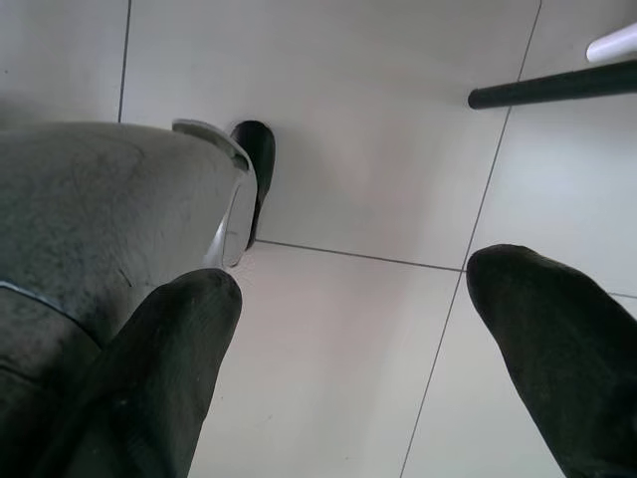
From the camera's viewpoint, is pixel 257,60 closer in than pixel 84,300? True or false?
False
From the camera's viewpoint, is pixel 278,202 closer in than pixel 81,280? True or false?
False
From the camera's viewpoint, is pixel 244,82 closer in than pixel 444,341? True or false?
True
